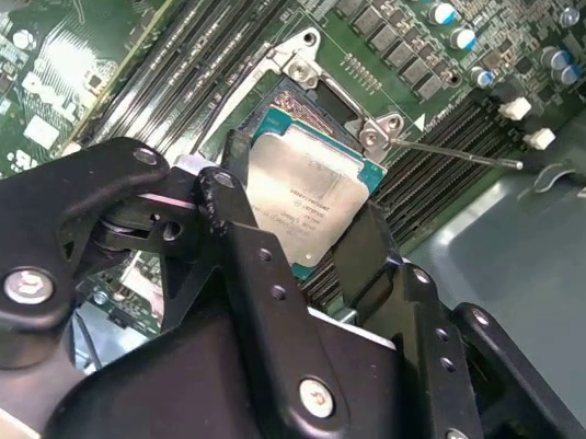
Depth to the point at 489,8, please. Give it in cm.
18.8
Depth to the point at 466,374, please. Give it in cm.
8.8
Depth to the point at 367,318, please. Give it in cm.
12.1
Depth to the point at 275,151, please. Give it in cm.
13.6
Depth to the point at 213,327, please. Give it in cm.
7.2
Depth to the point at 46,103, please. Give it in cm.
19.5
